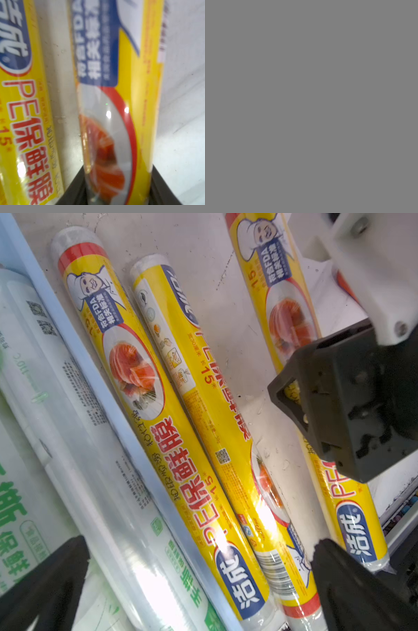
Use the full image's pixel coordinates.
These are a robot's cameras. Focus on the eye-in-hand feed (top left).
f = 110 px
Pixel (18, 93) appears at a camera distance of 85 millimetres.
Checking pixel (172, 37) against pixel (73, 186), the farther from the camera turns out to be pixel (172, 37).
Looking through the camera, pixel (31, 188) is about 96 millimetres away.
